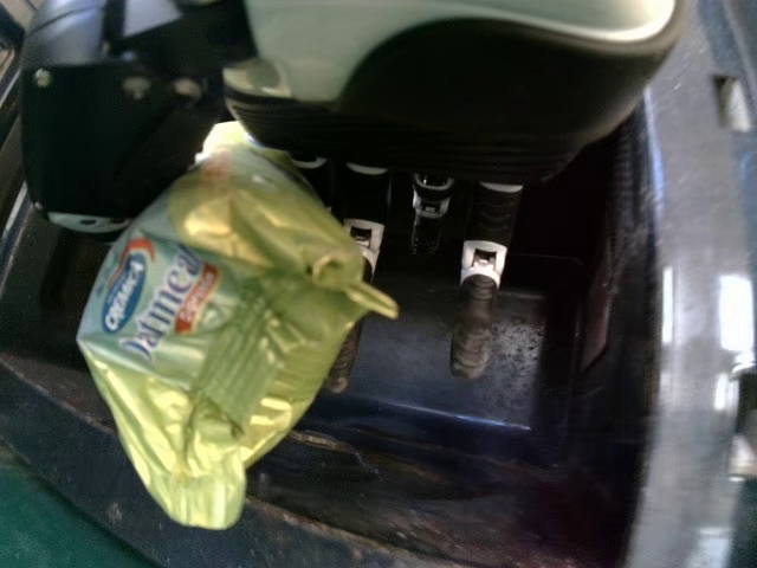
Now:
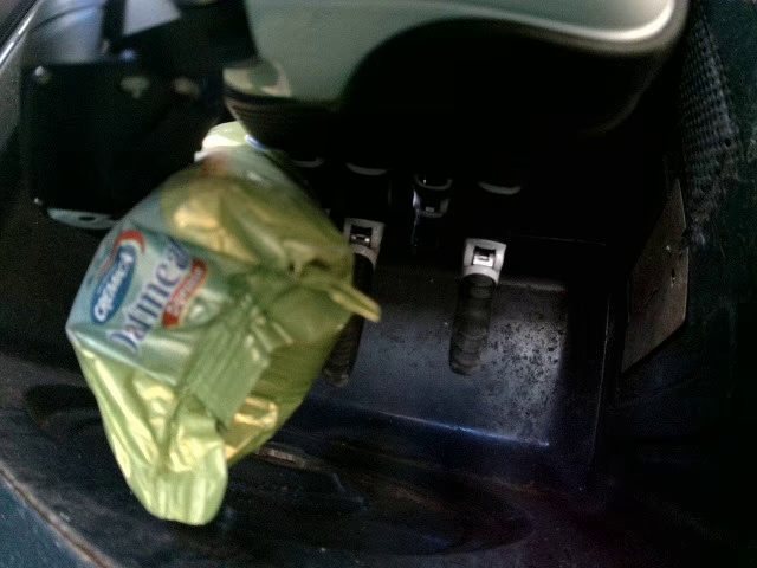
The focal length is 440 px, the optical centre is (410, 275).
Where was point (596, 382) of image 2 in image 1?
[568, 376]
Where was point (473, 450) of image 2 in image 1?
[467, 433]
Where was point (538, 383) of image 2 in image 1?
[521, 377]
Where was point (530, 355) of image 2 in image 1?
[514, 353]
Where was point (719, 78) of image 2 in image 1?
[632, 180]
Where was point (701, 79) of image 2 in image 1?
[625, 171]
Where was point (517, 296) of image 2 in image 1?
[502, 303]
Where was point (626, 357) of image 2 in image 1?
[585, 360]
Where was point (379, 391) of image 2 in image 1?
[387, 385]
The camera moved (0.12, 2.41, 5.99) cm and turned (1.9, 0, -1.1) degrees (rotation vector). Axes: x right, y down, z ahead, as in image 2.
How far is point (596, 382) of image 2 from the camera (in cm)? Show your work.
Match in image 1: (568, 376)
Lens distortion: too large to triangulate
Depth by eye ≈ 28.6 cm
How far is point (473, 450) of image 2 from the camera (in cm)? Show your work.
Match in image 1: (467, 433)
Lens distortion: too large to triangulate
Depth by eye ≈ 29.6 cm
